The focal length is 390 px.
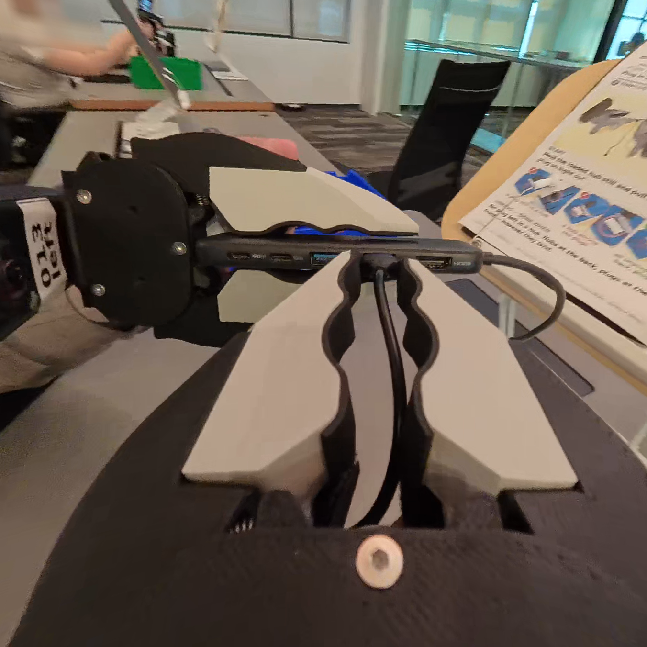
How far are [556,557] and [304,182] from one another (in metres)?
0.149

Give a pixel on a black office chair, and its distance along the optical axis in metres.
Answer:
(446, 122), 1.163 metres

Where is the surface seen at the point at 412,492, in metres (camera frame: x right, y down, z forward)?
(0.077, 0.139, 0.321)

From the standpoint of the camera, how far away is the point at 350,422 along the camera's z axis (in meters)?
0.093

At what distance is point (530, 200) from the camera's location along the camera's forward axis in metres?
0.312

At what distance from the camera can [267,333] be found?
0.097 metres

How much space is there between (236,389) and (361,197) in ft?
0.360

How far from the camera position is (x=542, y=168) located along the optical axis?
316mm

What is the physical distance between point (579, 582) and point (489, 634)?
0.013m

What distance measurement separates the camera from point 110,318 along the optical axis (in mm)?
191

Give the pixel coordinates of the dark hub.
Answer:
[340, 251]

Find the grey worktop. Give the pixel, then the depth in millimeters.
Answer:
[43,458], 376 millimeters

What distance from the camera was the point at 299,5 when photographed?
14.059 feet

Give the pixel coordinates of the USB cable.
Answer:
(398, 364)

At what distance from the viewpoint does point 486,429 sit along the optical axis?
69mm

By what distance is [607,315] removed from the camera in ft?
0.751

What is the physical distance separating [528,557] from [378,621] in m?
0.021

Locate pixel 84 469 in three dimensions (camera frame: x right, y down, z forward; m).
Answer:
(-0.194, 0.120, 0.367)
